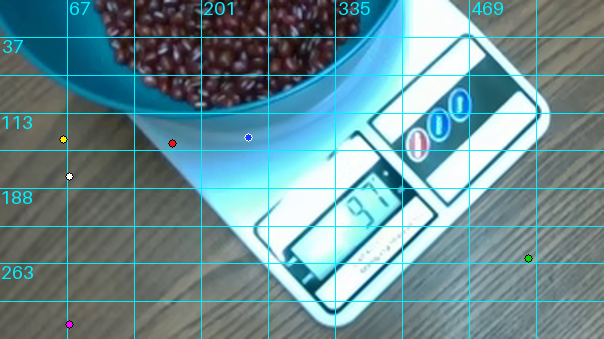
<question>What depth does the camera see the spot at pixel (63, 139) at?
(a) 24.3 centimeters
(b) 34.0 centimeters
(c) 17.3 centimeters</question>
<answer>b</answer>
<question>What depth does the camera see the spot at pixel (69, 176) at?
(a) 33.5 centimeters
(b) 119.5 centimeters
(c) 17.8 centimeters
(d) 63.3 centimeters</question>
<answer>a</answer>
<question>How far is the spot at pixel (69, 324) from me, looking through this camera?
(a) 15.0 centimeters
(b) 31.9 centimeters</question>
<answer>b</answer>
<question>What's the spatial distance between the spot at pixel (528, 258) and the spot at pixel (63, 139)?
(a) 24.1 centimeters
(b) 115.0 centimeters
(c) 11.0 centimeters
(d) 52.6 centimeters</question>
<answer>a</answer>
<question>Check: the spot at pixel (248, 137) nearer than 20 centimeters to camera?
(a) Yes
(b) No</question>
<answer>b</answer>
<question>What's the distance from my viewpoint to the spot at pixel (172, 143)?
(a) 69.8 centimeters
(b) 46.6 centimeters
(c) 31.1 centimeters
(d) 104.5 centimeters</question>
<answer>c</answer>
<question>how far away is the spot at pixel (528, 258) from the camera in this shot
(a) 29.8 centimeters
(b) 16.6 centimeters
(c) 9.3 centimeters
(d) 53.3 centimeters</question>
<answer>a</answer>
